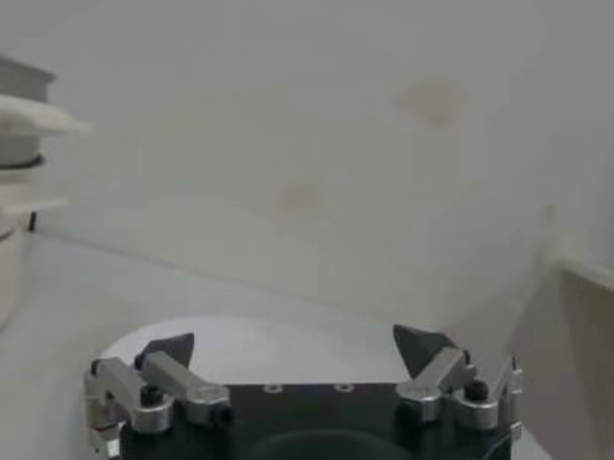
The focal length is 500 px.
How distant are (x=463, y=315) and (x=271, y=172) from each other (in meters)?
0.37

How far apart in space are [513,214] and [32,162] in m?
0.65

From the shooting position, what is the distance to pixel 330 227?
728 millimetres

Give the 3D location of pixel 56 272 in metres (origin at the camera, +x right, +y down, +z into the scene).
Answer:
(-0.299, 0.051, 0.570)

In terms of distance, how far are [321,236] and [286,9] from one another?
319 mm

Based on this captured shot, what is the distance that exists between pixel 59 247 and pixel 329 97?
426 mm

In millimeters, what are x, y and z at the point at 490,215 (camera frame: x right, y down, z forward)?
(271, -21, 751)

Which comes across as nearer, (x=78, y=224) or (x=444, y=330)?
(x=78, y=224)

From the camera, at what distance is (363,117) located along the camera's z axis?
704mm

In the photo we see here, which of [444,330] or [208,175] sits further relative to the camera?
[444,330]

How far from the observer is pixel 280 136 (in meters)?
0.70

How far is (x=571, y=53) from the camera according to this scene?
0.72 m

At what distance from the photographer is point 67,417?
32.9cm

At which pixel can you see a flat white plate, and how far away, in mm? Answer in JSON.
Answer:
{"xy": [242, 333], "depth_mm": 494}

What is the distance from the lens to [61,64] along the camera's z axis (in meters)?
0.65

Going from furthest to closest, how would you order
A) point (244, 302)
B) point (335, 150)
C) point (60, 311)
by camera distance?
point (335, 150) → point (244, 302) → point (60, 311)

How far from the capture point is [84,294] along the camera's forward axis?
531mm

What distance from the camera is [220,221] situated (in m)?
0.71
